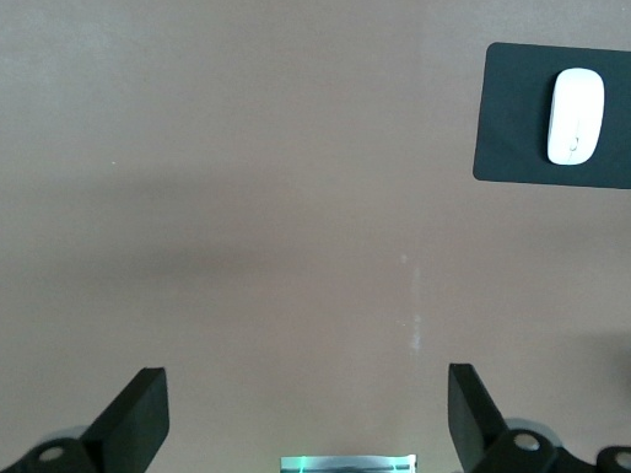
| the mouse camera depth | 54.0 cm |
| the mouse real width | 5.9 cm |
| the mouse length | 11.2 cm |
